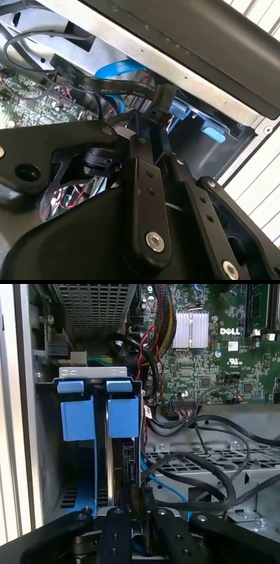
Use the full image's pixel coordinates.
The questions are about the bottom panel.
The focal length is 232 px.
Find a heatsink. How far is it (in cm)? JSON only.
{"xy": [191, 329], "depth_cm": 28.0}
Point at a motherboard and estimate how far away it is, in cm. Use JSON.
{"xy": [221, 371], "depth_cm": 29.6}
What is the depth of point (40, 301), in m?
0.152
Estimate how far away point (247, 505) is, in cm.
23.4
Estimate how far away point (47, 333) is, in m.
0.160
